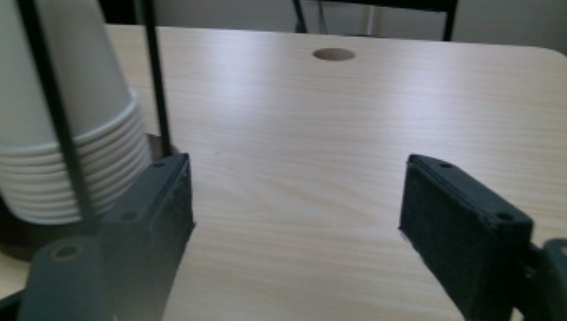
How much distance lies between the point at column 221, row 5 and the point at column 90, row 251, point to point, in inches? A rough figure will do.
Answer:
66 in
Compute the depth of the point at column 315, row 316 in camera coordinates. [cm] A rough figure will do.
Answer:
15 cm
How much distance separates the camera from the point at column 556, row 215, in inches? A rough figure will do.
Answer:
8 in
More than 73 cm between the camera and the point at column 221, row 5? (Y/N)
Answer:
Y
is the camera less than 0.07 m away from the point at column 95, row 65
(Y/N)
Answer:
N
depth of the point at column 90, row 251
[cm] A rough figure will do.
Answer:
6 cm
